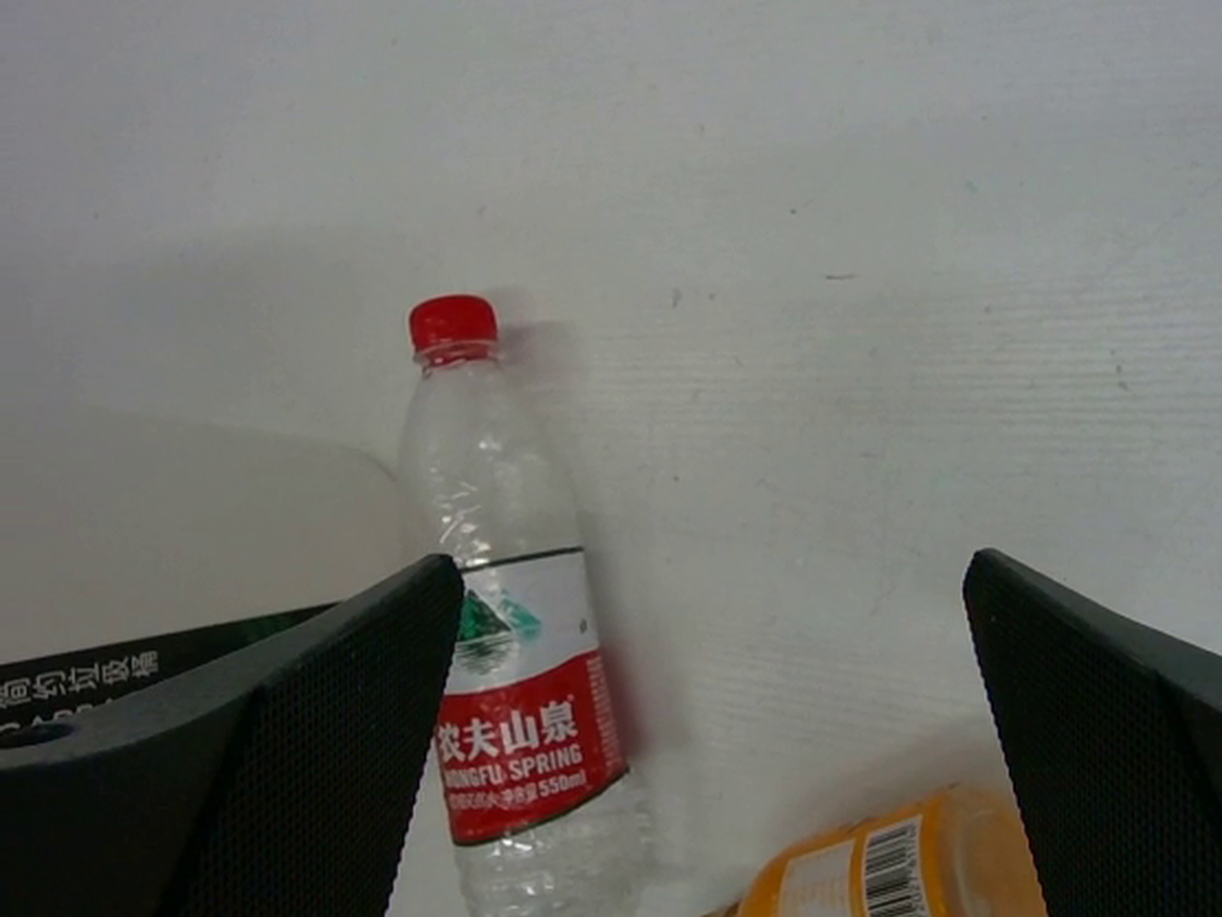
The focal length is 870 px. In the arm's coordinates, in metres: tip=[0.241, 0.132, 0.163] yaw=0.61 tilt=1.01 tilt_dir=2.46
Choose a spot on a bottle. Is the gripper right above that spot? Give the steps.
Bottle: pixel (543, 803)
Where the gripper would land: (901, 538)
Error right in the picture ≈ -0.104 m
Error up in the picture ≈ -0.085 m
Picture right, in the arm's axes = (cos(yaw), sin(yaw)) = (cos(0.61), sin(0.61)) = (0.820, 0.573)
Picture up, in the arm's axes = (-sin(yaw), cos(yaw)) = (-0.573, 0.820)
Move = error right * picture right + error up * picture up = -0.104 * (0.820, 0.573) + (-0.085) * (-0.573, 0.820) = (-0.037, -0.129) m
Target = tip + move = (0.241, 0.132) + (-0.037, -0.129) = (0.204, 0.003) m
Distance to move = sqrt((-0.037)^2 + (-0.129)^2) = 0.134 m
Lined up (within 0.02 m)? 0.134 >= 0.02, so no
